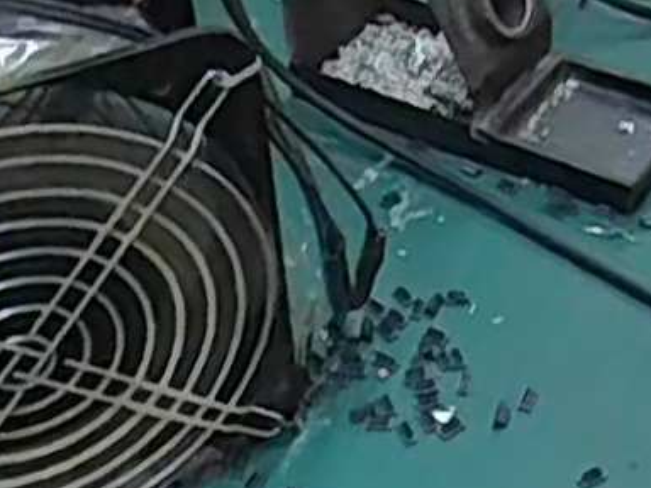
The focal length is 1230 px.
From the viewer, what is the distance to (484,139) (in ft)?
1.570

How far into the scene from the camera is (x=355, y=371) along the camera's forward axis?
40.9 centimetres

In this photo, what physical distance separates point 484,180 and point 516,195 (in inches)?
0.58

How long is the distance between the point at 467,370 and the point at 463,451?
0.031 meters

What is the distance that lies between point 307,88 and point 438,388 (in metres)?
0.152

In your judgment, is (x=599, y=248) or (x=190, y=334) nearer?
(x=190, y=334)

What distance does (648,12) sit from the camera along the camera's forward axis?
54.9 centimetres

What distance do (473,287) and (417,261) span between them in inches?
0.98

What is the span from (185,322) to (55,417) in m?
0.043

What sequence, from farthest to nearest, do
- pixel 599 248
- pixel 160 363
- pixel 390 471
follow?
pixel 599 248, pixel 390 471, pixel 160 363

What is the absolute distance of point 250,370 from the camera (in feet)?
1.206

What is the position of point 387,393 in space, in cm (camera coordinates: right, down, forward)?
(2.0, 4.9, 39.9)

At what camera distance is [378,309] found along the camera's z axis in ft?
1.403

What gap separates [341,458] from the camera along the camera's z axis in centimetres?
38.5

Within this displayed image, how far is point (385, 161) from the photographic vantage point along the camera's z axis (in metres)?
0.488

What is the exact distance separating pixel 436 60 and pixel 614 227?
0.111 meters

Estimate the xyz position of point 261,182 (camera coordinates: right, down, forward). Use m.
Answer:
(-0.017, -0.017, 0.335)

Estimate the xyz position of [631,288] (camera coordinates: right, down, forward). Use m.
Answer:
(0.108, 0.016, 0.428)

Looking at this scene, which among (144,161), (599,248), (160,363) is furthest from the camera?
(599,248)

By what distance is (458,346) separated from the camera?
1.352 ft

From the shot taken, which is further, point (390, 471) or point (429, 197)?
point (429, 197)

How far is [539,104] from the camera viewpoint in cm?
49.5

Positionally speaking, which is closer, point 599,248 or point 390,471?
point 390,471
